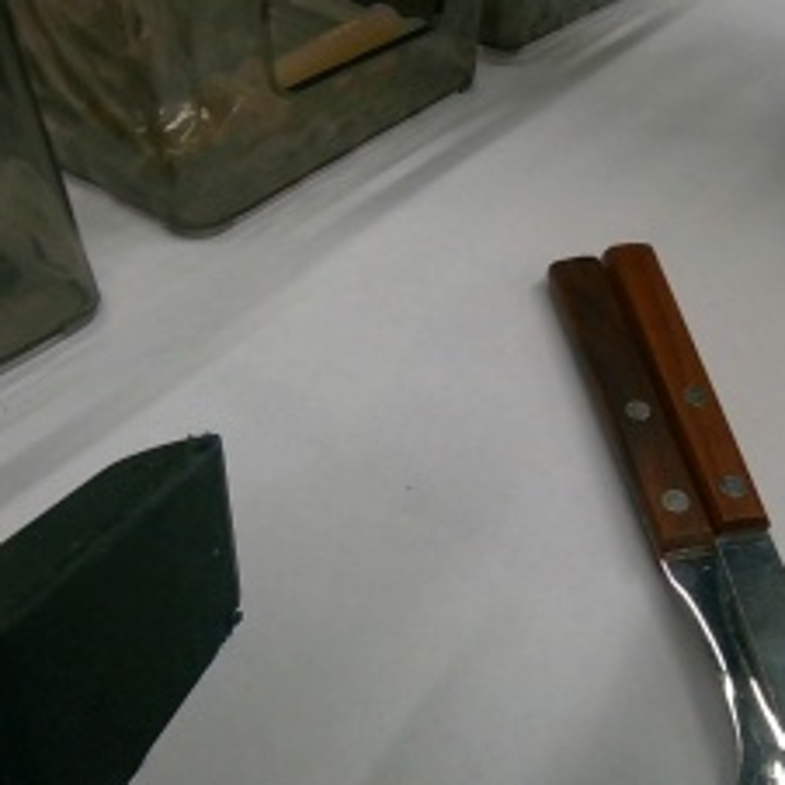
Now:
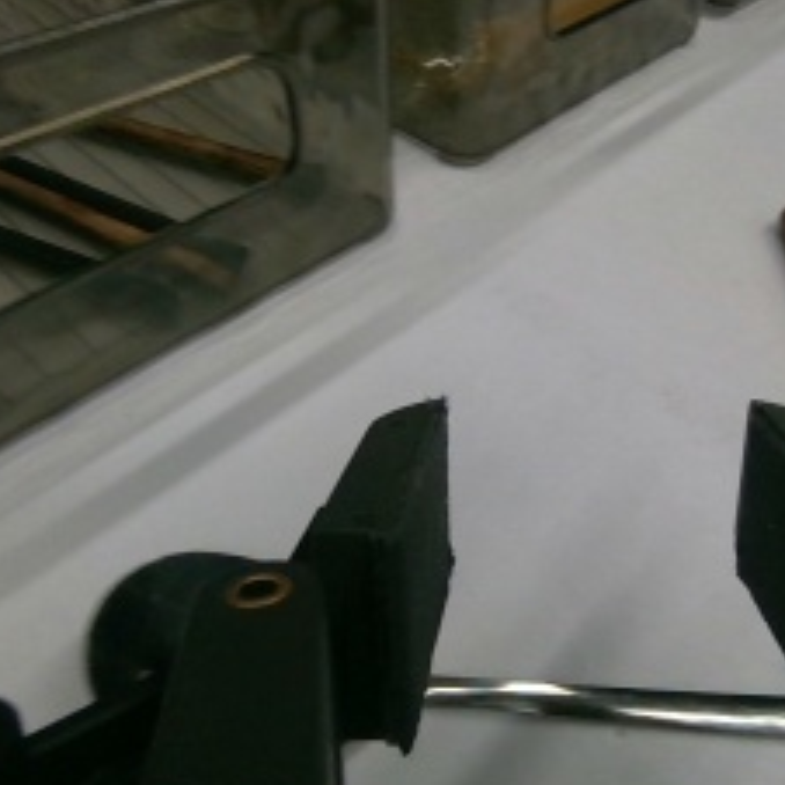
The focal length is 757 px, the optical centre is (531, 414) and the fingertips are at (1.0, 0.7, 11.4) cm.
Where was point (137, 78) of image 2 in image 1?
out of view
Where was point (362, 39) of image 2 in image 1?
out of view
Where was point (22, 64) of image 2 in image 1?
out of view
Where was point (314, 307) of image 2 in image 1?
out of view
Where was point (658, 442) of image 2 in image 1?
[393, 550]
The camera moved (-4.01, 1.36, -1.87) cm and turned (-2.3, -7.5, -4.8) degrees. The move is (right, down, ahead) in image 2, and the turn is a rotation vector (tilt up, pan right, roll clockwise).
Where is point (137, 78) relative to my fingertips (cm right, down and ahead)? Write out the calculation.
Same point in image 1: out of view, so can't triangulate
Depth ≈ 13.5 cm
Right of the camera = (x − centre x) × depth ÷ focal length = (137 − 531) × 13.5 ÷ 757 = -7.0 cm
Down from the camera = (y − centre y) × depth ÷ focal length = (78 − 414) × 13.5 ÷ 757 = -6.0 cm
Offset = (right, down, depth) − fingertips = (-7.0, -6.0, 13.5) − (1.0, 0.7, 11.4) = (-8.0, -6.7, 2.1) cm
Would the fingertips close on that exact spot? no
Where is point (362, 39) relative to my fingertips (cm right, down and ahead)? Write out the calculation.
Same point in image 1: out of view, so can't triangulate
Depth ≈ 17.2 cm
Right of the camera = (x − centre x) × depth ÷ focal length = (362 − 531) × 17.2 ÷ 757 = -3.8 cm
Down from the camera = (y − centre y) × depth ÷ focal length = (39 − 414) × 17.2 ÷ 757 = -8.5 cm
Offset = (right, down, depth) − fingertips = (-3.8, -8.5, 17.2) − (1.0, 0.7, 11.4) = (-4.8, -9.2, 5.8) cm
Would the fingertips close on that exact spot? no
